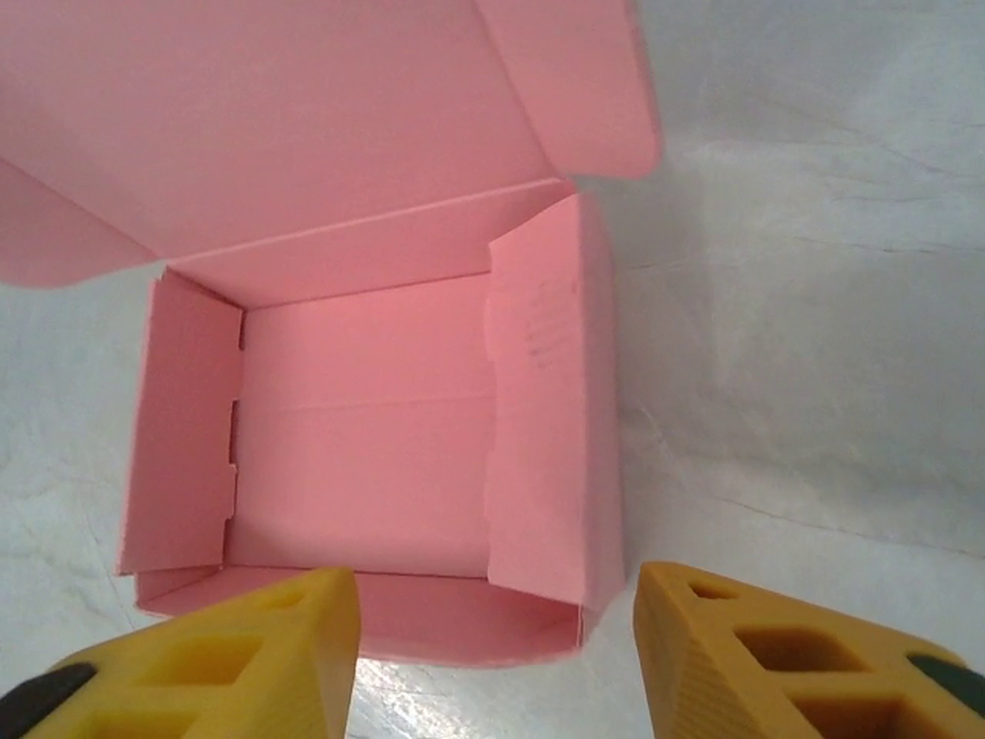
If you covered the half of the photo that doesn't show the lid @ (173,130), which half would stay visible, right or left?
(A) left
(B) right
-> A
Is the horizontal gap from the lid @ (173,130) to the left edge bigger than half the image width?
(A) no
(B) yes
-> A
